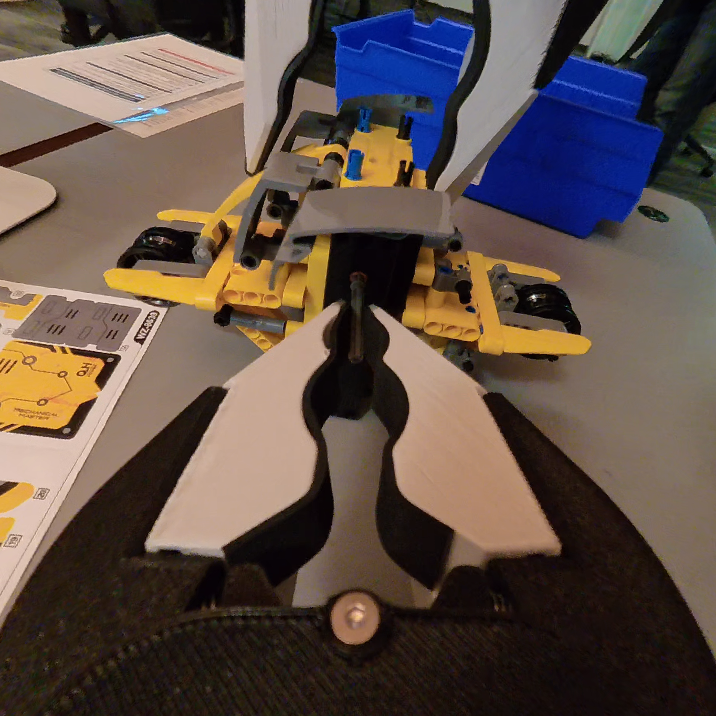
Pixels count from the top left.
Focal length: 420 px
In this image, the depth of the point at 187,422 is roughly 8.7 centimeters.
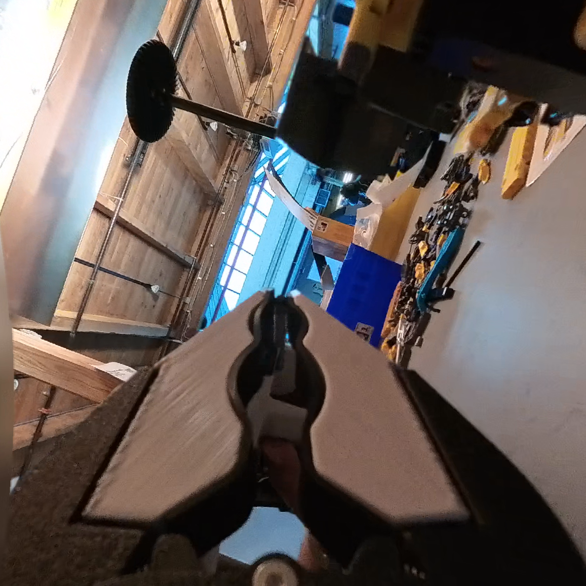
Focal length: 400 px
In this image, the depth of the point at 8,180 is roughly 234.9 centimeters.
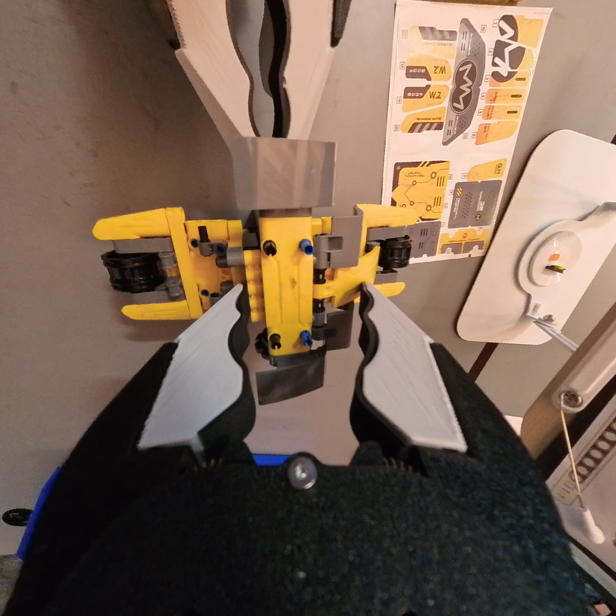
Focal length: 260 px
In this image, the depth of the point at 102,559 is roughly 4.1 centimeters.
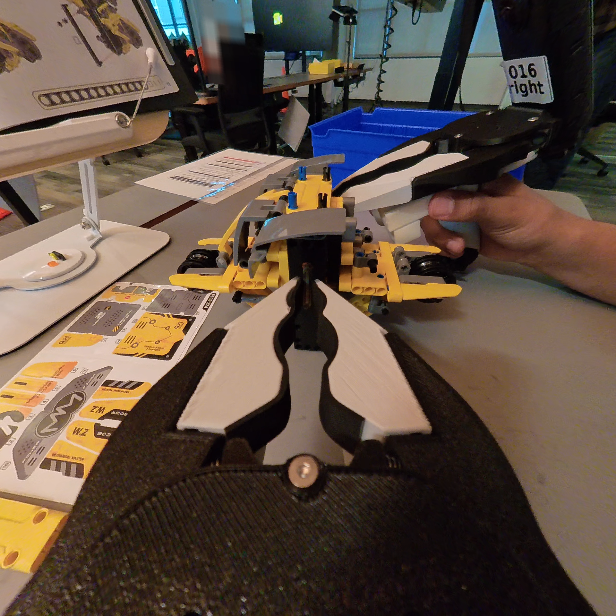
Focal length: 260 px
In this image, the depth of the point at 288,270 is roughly 15.6 centimeters.
